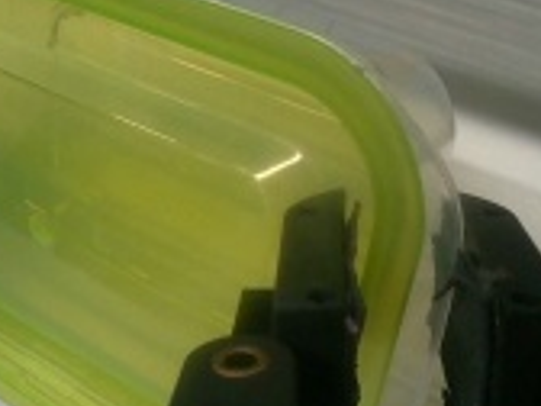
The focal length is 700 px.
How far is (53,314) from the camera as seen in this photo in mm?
183

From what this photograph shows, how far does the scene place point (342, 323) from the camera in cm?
7.4

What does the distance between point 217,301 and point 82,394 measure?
5.9 cm

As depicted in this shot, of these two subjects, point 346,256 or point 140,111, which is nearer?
point 346,256

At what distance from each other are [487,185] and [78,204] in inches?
4.33

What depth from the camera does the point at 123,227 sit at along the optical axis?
0.16m

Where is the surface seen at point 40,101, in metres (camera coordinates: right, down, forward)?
(-0.049, -0.022, 0.155)

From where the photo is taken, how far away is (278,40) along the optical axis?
0.09m

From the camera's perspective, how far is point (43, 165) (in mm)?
165

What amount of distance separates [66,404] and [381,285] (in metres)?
0.12

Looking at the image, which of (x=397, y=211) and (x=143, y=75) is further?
(x=143, y=75)

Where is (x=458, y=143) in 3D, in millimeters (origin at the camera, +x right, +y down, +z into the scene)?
(56, -18, 205)

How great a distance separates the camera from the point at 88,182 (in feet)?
0.52

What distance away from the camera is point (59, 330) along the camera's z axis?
185 mm

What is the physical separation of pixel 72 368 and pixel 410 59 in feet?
0.45

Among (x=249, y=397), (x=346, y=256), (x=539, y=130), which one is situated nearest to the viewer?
(x=249, y=397)

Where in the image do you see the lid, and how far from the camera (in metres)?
(94, 159), 0.153 metres

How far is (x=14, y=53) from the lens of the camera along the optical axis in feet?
0.50
